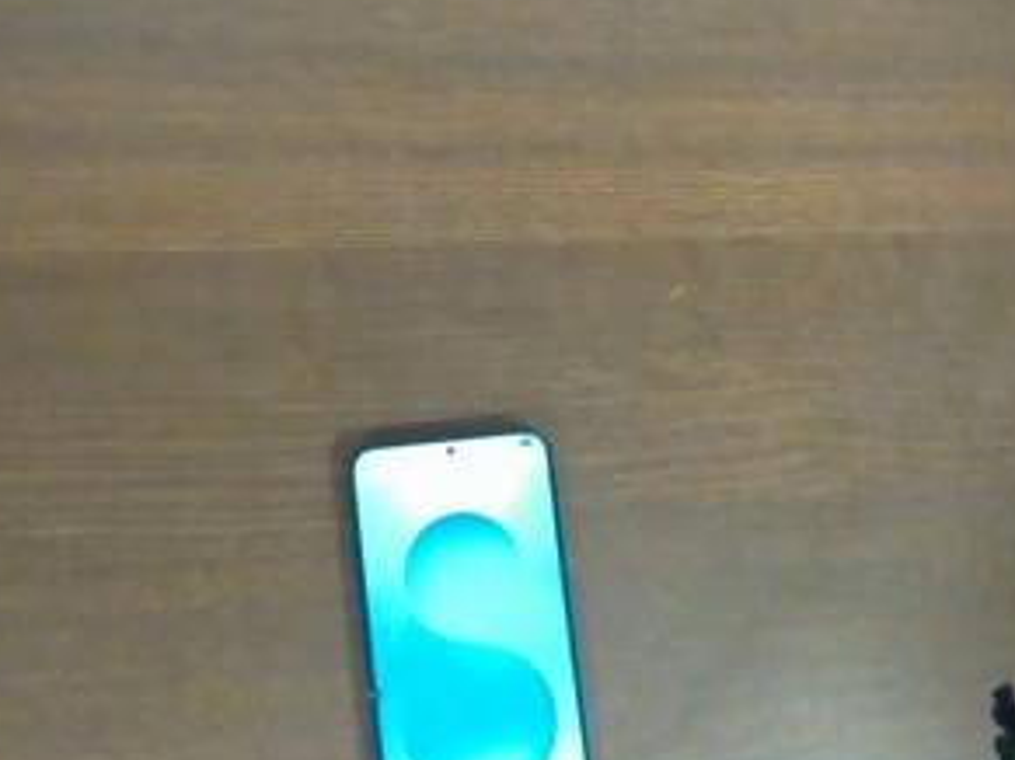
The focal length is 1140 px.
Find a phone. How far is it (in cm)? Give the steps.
Position in the image: (458, 528)
Edge pixels: (371, 672), (572, 650)
Span in pixels = √((572 - 371)² + (672 - 650)²) = 202 px
Actual span ≈ 7.3 cm
Depth = focal length × actual span / span in pixels = 1140 × 7.3 / 202 = 41.2 cm
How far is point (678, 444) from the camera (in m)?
0.446
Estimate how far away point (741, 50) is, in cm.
48.4
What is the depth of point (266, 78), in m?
0.439
